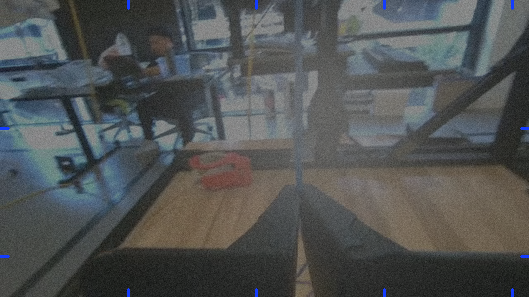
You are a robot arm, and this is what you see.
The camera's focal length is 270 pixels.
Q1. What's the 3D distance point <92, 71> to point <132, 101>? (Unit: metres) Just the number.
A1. 0.81

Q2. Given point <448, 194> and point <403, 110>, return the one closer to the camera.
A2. point <448, 194>

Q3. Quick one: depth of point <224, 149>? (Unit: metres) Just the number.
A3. 0.75

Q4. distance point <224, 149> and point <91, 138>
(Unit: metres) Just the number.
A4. 3.03

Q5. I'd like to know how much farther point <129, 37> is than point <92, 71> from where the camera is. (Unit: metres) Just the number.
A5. 0.85

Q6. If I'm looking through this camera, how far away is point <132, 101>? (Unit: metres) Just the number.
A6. 3.11

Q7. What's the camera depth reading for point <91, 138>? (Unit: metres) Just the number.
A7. 3.09

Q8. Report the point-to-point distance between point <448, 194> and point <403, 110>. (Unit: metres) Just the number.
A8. 2.96

